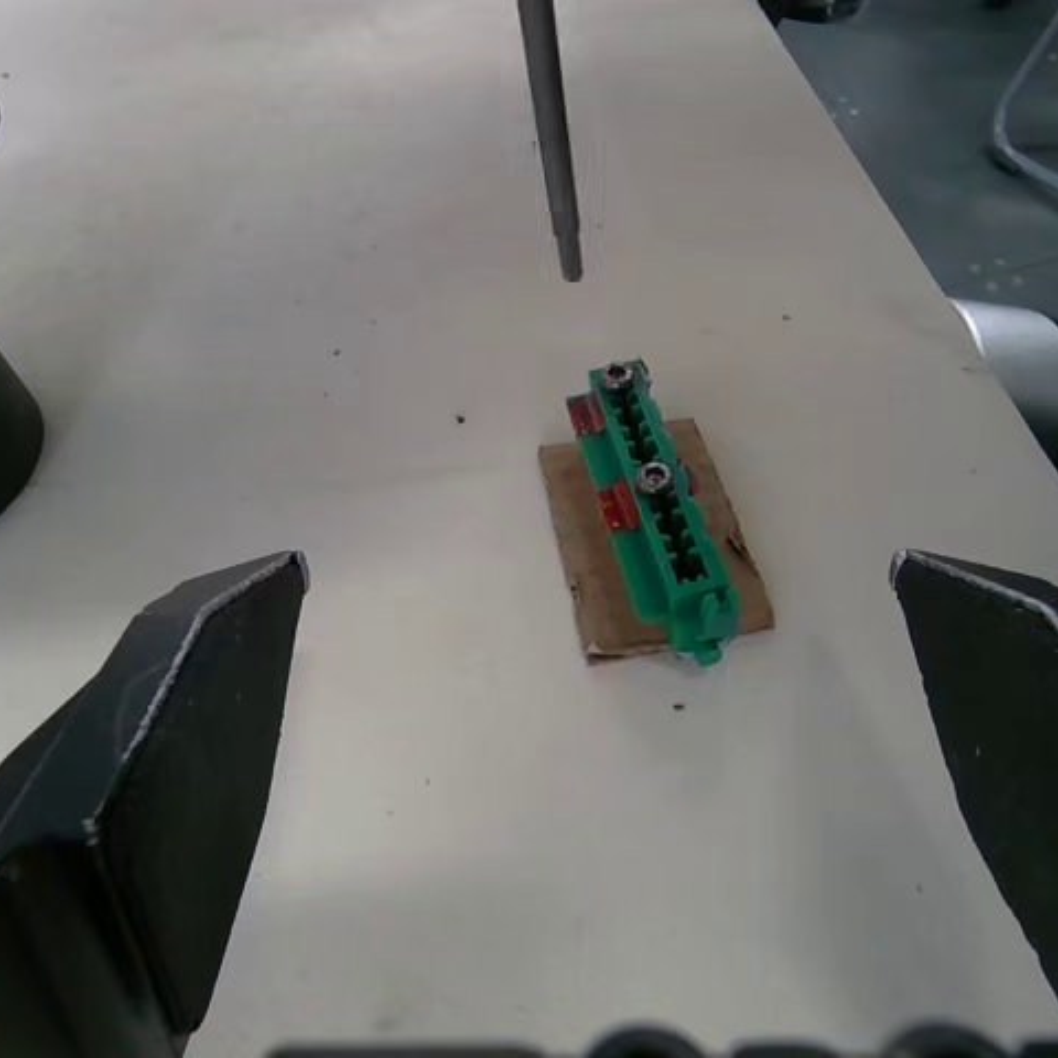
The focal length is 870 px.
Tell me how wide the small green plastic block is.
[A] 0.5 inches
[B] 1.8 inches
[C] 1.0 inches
A
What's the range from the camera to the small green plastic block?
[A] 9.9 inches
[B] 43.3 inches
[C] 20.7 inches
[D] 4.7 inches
D
